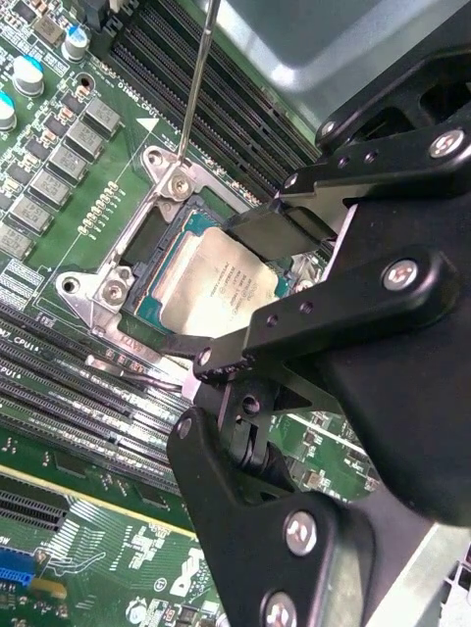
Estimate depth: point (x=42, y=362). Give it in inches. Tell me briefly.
Maybe 5.0 inches.
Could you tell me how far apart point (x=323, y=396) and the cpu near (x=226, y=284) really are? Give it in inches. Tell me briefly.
It comes to 2.5 inches.
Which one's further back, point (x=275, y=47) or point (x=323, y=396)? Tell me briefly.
point (x=275, y=47)
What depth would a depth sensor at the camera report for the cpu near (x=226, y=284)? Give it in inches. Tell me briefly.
Its depth is about 5.8 inches.
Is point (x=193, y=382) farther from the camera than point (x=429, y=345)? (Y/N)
Y
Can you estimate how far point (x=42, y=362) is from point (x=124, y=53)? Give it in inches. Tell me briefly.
Around 4.4 inches.
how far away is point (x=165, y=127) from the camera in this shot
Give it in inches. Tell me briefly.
Point (x=165, y=127) sits about 5.8 inches away.
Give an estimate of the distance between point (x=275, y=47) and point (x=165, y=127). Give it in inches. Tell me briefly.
Around 2.3 inches.
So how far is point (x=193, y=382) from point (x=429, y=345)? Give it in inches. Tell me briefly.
Approximately 3.1 inches.
